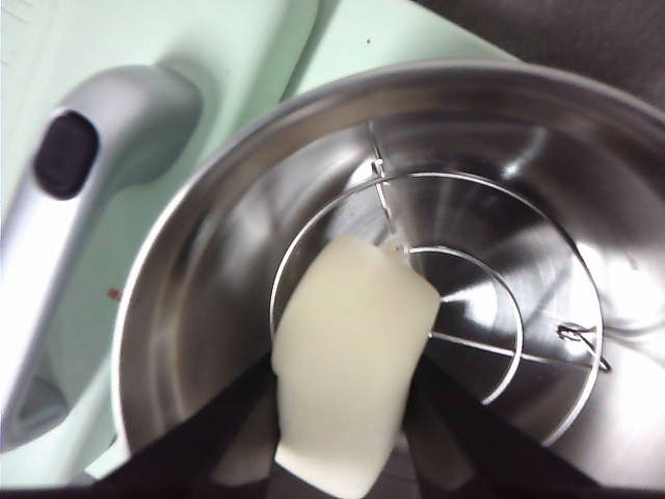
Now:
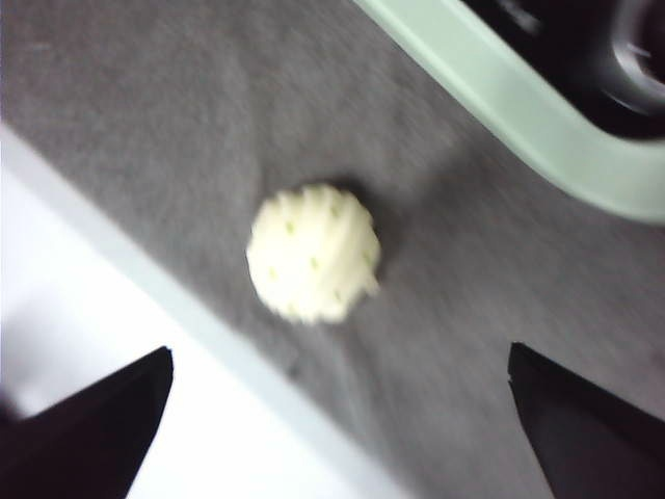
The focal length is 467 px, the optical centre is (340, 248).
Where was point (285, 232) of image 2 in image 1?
out of view
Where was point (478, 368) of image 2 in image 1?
out of view
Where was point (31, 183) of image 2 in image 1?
out of view
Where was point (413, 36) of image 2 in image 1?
out of view
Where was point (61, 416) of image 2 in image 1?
on the gripper
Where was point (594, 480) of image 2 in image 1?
on the gripper
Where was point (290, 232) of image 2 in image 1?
out of view
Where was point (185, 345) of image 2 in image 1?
out of view
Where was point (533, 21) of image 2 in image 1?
out of view
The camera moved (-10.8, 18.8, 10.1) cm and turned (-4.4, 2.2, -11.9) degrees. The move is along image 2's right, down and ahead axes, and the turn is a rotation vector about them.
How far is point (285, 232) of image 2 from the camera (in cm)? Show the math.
Match in image 1: out of view, so can't triangulate
Depth ≈ 19.7 cm
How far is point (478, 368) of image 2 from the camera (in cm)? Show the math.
Match in image 1: out of view, so can't triangulate
Depth ≈ 21.4 cm
